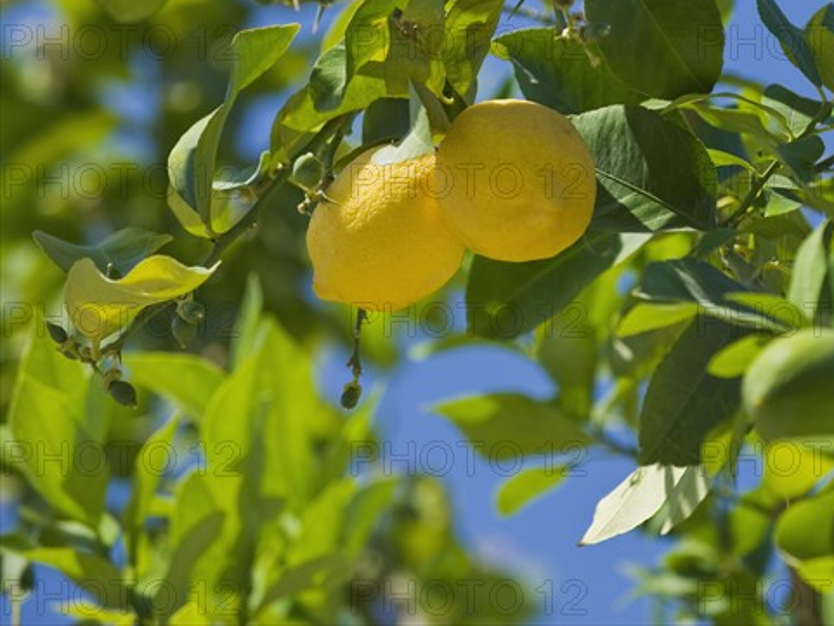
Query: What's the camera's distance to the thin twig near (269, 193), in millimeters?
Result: 968
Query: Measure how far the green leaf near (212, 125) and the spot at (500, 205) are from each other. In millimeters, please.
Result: 134
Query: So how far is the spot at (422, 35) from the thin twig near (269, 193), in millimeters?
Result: 105
